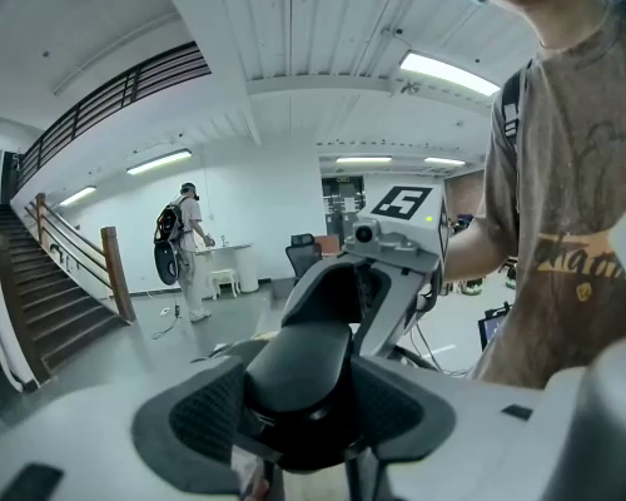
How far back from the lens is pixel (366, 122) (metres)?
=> roughly 2.91 m
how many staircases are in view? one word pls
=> One
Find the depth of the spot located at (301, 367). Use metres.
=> roughly 0.09 m
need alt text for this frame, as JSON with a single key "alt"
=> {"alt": "Wide-angle view past a gripper in a white-walled room, with a person in a brown T-shirt close by and another wearing a backpack near a small table"}
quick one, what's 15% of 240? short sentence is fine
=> 15% of 240 is 36.
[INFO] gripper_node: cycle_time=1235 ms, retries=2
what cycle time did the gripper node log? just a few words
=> 1235 ms
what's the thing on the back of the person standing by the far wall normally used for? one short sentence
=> It's a backpack, used for carrying things hands-free.
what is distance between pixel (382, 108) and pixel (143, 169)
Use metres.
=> roughly 3.86 m
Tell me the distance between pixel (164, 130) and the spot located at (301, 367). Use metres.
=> roughly 3.34 m
